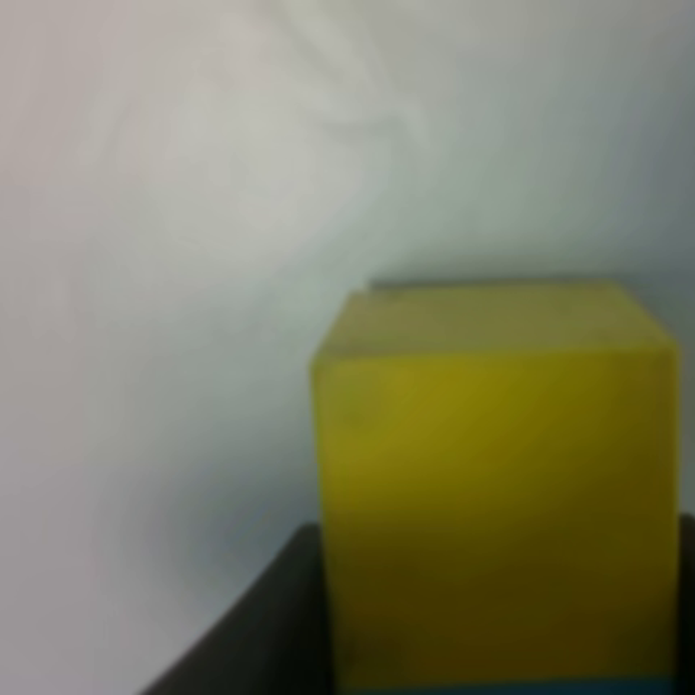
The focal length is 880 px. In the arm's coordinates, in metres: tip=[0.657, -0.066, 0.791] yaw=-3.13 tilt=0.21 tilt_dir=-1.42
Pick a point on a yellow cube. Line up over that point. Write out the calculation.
Yellow cube: pixel (498, 479)
Going straight down, the gripper lands at: (477, 568)
Error right in the image ~ 0.002 m
Error up in the image ~ 0.017 m
Image right, in the arm's axes = (cos(yaw), sin(yaw)) = (cos(-3.13), sin(-3.13)) = (-1.000, -0.012)
Image up, in the arm's axes = (-sin(yaw), cos(yaw)) = (0.012, -1.000)
Move = error right * image right + error up * image up = 0.002 * (-1.000, -0.012) + 0.017 * (0.012, -1.000) = (-0.002, -0.017) m
New position = tip + move = (0.657, -0.066) + (-0.002, -0.017) = (0.655, -0.083) m
Distance to move = sqrt((-0.002)**2 + (-0.017)**2) = 0.017 m
Lined up already (within 0.02 m)? 0.017 < 0.02, so yes
